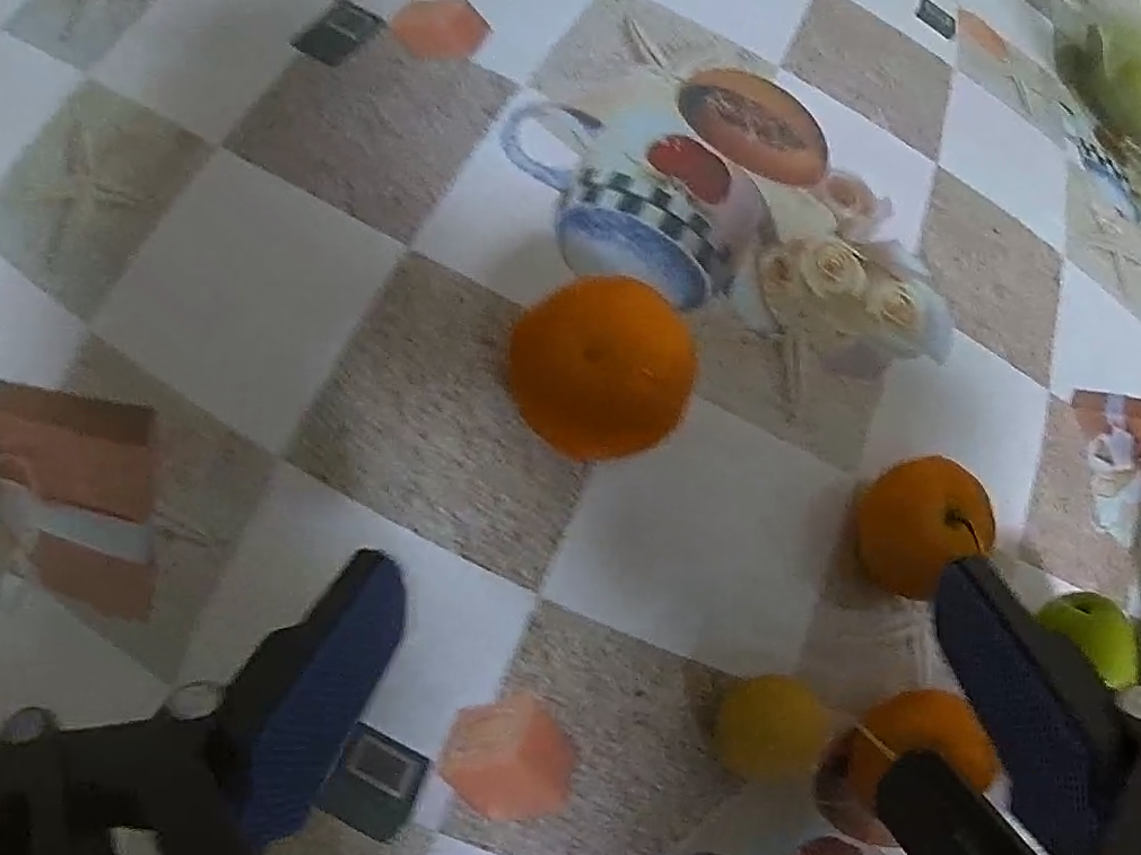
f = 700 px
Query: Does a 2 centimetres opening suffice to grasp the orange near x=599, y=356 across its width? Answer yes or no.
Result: No.
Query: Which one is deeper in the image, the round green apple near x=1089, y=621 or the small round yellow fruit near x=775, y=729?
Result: The round green apple.
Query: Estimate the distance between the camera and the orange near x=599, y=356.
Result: 13.6 centimetres.
